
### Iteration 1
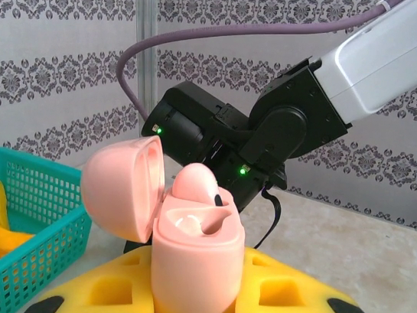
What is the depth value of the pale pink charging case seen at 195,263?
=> 5.7 centimeters.
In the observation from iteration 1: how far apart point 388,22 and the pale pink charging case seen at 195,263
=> 21.4 centimeters.
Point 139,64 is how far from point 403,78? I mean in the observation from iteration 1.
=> 64.9 centimeters.

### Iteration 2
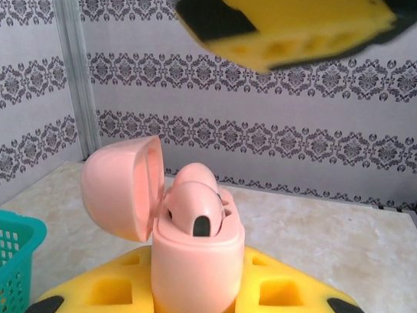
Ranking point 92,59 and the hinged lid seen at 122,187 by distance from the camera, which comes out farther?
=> Point 92,59.
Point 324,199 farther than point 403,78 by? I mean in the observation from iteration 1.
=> 47.1 centimeters.
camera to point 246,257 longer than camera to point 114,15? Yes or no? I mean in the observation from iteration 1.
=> No.
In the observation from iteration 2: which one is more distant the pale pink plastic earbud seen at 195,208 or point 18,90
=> Point 18,90.
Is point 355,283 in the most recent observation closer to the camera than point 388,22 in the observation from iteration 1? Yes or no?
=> No.
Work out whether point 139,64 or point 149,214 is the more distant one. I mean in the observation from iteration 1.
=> Point 139,64.
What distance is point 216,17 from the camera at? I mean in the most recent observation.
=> 7.8 centimeters.
